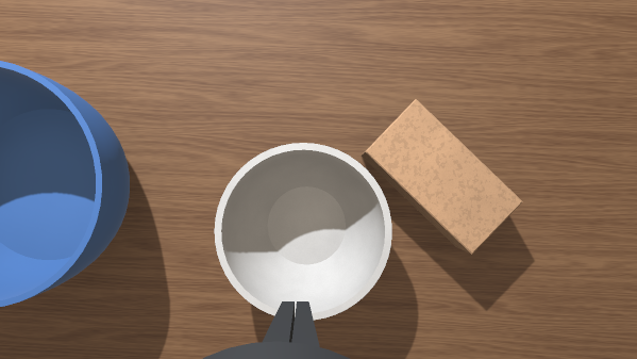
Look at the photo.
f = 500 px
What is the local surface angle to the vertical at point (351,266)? 30°
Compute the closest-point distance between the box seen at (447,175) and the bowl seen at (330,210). 0.011 m
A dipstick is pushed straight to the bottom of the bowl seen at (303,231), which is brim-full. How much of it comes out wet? 0.053 m
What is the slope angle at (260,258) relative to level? 56°
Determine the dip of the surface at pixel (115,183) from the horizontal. 87°
